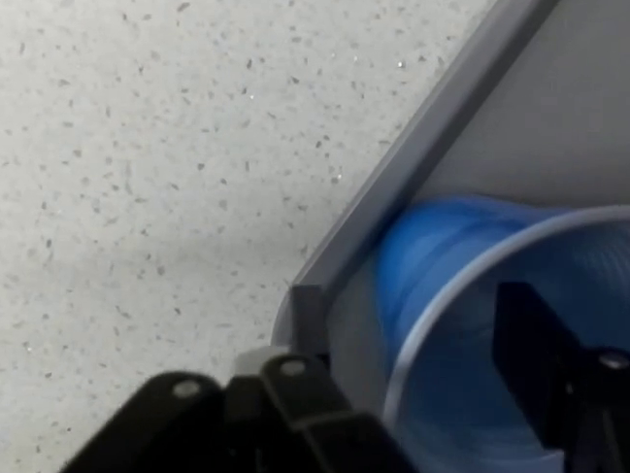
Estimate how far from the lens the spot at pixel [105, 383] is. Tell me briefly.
The range from the camera to the spot at pixel [105, 383] is 26.5 centimetres.
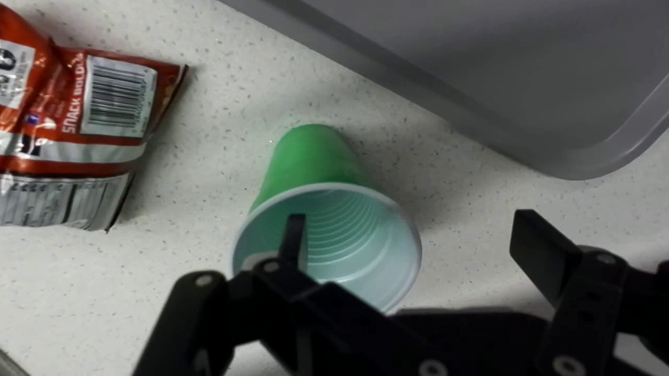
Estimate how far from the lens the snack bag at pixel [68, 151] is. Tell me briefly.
The range from the camera to the snack bag at pixel [68, 151] is 19.9 centimetres.
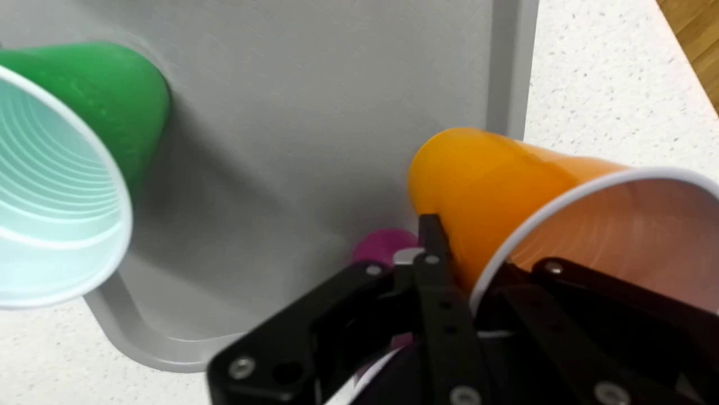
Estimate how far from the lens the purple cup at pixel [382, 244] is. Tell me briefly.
The range from the camera to the purple cup at pixel [382, 244] is 27.8 centimetres.
